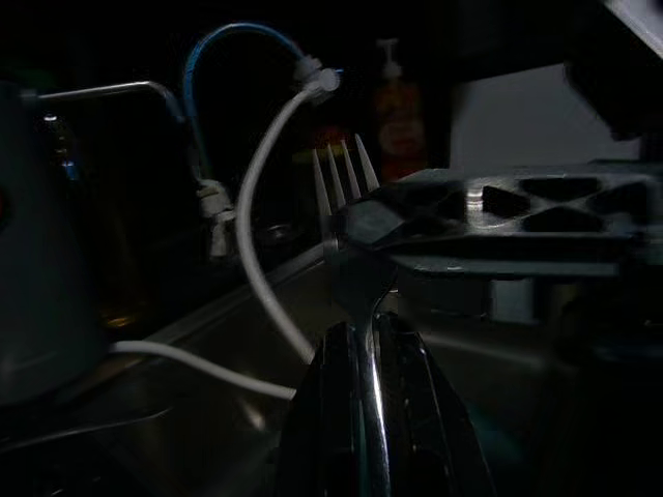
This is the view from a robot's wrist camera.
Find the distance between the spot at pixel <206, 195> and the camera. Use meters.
approximately 0.515 m
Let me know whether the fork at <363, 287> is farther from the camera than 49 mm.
yes
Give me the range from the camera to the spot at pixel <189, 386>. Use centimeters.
approximately 42.5 cm
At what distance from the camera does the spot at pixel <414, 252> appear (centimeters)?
approximately 8.7 cm
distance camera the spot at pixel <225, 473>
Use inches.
approximately 16.6 in
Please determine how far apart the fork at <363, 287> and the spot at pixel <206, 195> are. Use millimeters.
approximately 458 mm
